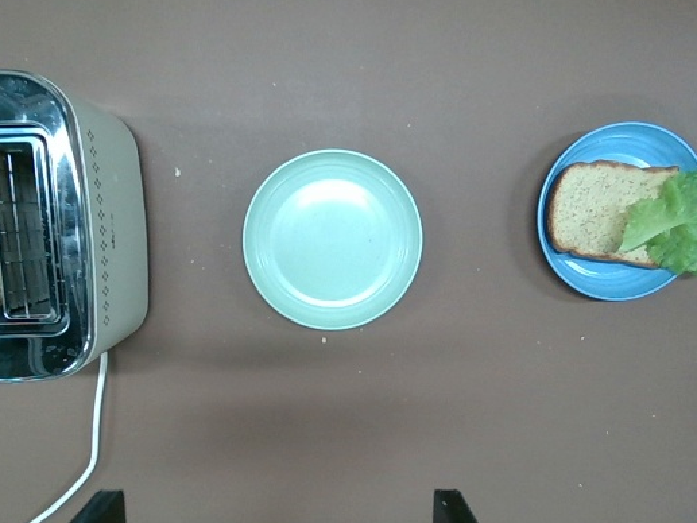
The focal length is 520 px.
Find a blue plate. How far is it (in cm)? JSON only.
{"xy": [332, 224], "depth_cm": 58.9}
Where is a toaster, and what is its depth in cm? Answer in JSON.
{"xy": [50, 162], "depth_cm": 40.2}
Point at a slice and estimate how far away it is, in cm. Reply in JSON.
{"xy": [596, 193], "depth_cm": 57.9}
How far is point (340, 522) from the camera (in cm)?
65.7
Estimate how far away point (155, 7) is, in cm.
55.3
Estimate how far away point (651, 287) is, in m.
0.600
